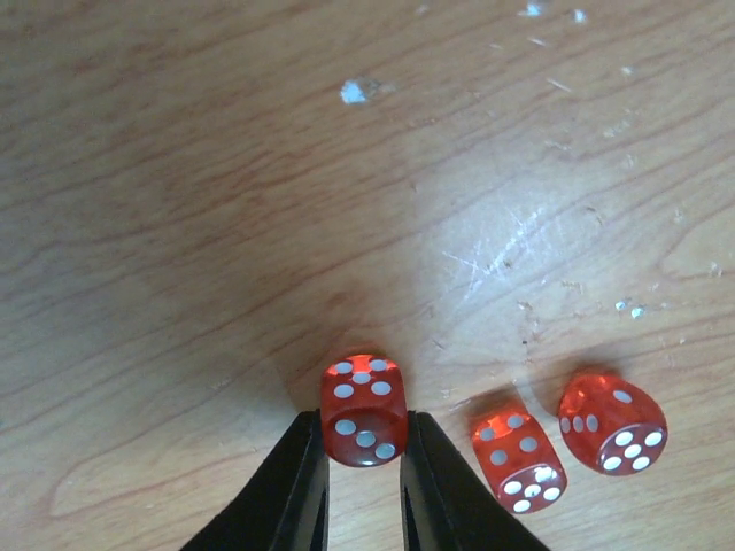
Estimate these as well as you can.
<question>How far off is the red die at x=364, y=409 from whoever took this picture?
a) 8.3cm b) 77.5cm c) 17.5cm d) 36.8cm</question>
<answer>a</answer>
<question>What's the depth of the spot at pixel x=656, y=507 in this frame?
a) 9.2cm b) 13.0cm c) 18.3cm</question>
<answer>b</answer>
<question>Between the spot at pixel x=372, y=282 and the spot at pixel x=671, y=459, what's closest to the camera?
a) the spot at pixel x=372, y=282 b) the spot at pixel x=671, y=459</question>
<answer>a</answer>
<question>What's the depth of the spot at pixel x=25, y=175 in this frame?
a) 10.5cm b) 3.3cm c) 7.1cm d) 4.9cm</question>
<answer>c</answer>
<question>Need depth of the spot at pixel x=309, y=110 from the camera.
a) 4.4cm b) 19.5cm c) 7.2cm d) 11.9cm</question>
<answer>c</answer>
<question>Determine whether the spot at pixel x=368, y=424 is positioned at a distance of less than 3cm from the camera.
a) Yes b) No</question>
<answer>b</answer>
